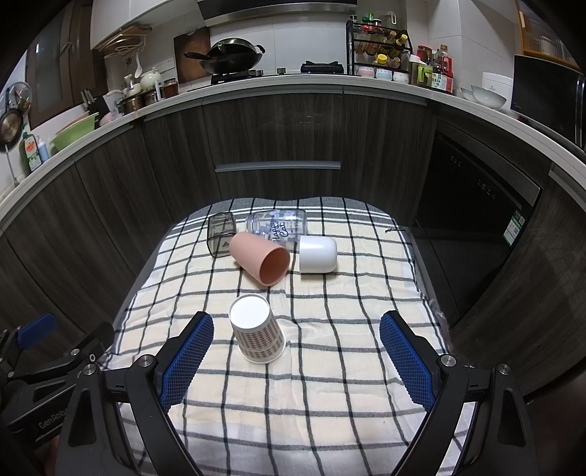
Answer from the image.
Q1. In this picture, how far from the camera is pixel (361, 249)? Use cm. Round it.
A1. 46 centimeters

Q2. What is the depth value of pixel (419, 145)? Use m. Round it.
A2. 0.81 meters

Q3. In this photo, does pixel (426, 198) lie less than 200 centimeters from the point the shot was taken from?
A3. yes

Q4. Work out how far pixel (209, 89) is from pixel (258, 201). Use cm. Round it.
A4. 59 centimeters

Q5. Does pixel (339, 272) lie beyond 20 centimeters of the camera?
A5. yes

